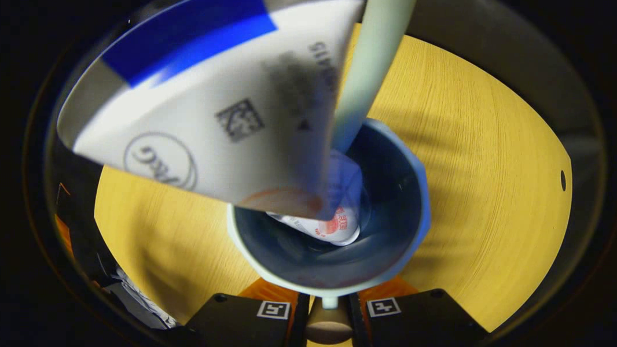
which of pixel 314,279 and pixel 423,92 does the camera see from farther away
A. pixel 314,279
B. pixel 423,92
B. pixel 423,92
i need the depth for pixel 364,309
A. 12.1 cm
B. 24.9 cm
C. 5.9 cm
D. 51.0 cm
C. 5.9 cm
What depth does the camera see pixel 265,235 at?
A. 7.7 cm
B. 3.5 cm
A. 7.7 cm
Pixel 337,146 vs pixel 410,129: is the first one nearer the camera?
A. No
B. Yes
B. Yes
